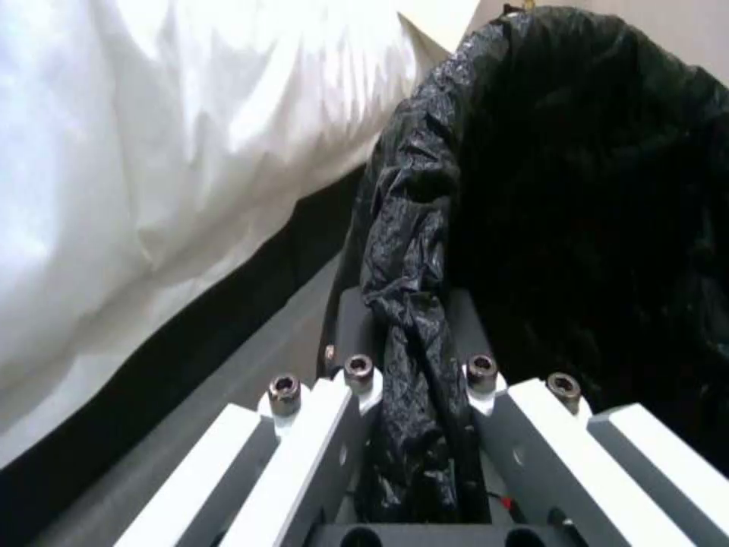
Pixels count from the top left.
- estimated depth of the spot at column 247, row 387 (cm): 44.2
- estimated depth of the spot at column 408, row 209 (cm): 11.0
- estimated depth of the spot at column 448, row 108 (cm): 11.7
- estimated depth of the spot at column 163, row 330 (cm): 35.0
